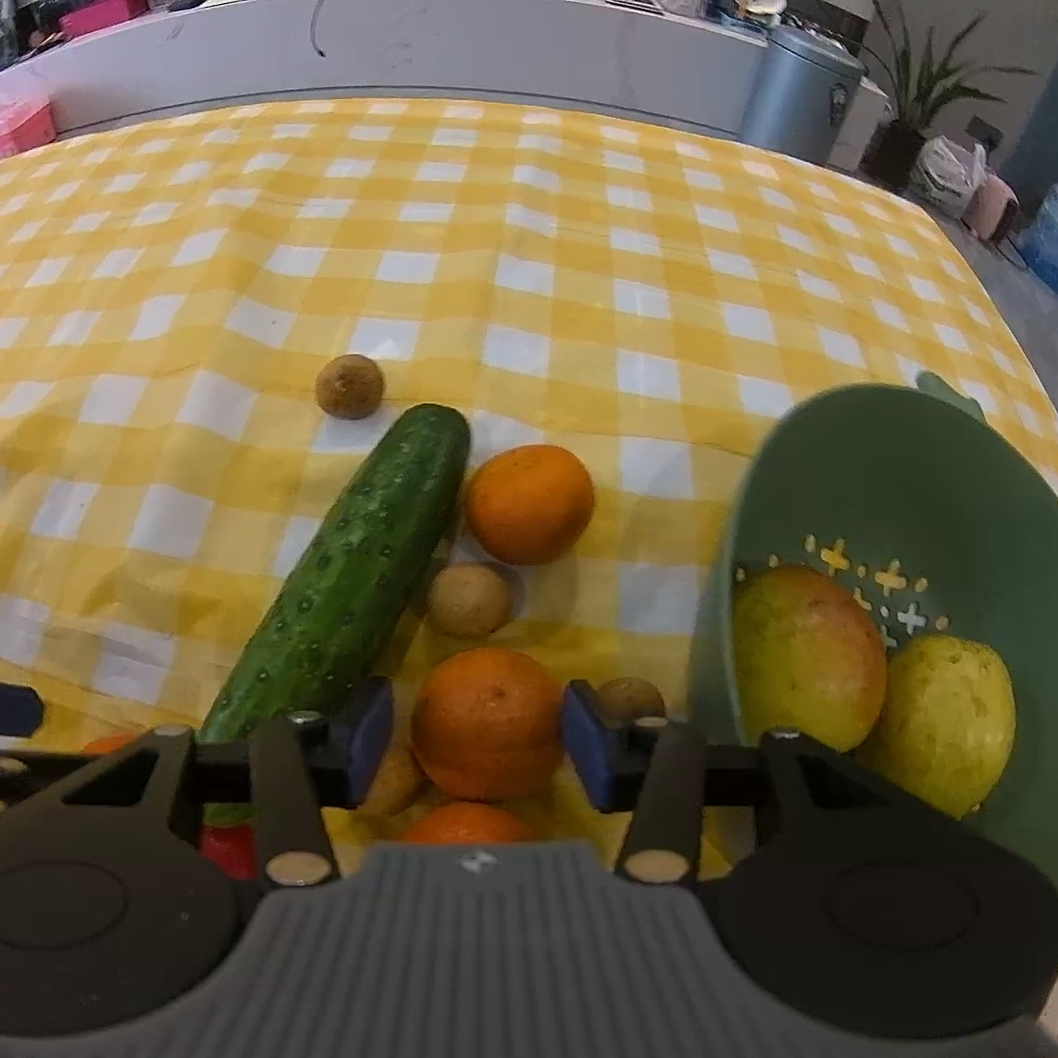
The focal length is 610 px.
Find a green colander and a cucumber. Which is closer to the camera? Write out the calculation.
Green colander: at (893, 490), depth ≈ 20.0 cm
Cucumber: at (332, 618), depth ≈ 17.3 cm
Comparison: 17.3 < 20.0
Closer to the camera: cucumber
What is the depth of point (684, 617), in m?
0.215
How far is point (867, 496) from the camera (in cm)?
20.5
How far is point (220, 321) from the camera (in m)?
0.256
